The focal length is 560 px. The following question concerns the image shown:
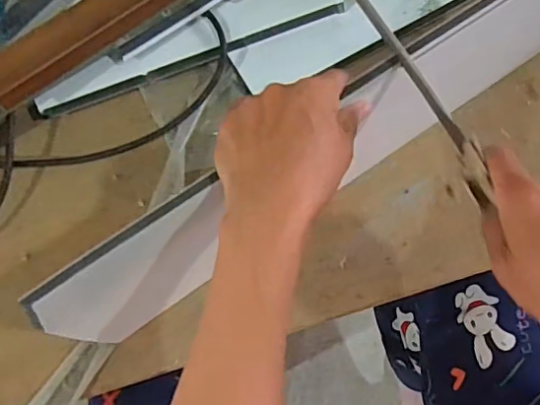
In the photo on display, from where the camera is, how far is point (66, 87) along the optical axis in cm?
56.2

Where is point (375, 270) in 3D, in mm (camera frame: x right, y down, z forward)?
(95, 60, 482)

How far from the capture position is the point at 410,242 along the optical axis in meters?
0.48

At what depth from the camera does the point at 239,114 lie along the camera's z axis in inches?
13.63

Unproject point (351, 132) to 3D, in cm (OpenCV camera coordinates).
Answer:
(5.5, -4.6, 35.9)

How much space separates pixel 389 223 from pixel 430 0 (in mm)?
237

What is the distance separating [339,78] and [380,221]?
0.577 ft

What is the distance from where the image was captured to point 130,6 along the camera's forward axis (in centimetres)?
55.2

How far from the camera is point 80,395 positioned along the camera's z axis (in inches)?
19.12

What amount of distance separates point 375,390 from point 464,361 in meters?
0.49

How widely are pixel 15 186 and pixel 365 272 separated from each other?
0.33m

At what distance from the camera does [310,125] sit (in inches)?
12.84

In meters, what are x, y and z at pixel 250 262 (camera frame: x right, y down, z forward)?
(-0.008, 0.032, 0.305)

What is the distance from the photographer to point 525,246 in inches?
11.20

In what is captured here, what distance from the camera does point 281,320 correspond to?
1.001 feet

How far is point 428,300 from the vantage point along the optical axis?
1.732 feet
